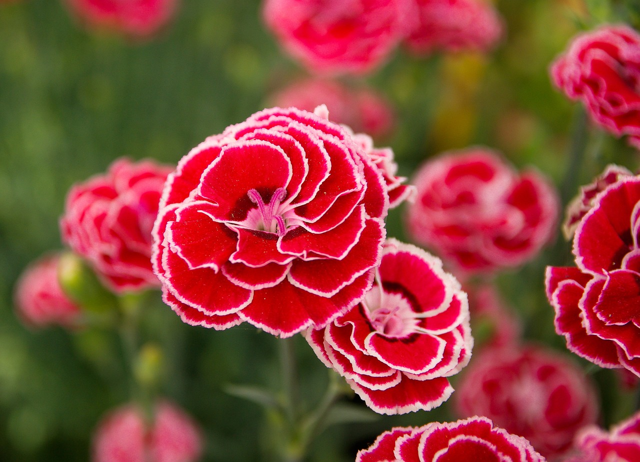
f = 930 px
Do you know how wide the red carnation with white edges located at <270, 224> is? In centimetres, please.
4.4cm
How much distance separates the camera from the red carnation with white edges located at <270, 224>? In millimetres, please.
The red carnation with white edges located at <270, 224> sits about 175mm away.
